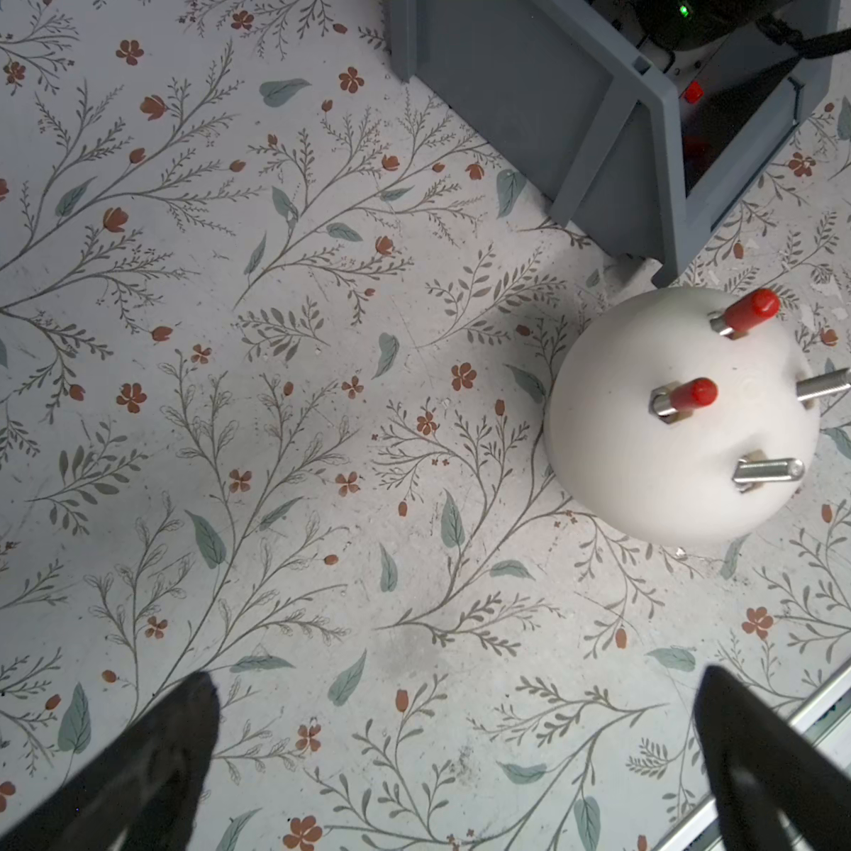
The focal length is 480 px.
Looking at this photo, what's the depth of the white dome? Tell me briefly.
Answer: Around 189 mm.
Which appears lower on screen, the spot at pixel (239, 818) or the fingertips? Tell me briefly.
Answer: In the image, the spot at pixel (239, 818) appears lower than the fingertips.
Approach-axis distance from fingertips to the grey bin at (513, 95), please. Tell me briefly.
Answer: The grey bin is 251 mm ahead.
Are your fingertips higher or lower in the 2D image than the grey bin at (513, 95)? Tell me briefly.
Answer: In the 2D image, the fingertips appear lower than the grey bin at (513, 95).
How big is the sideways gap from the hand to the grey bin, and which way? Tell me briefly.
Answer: Close to 35 mm to the right.
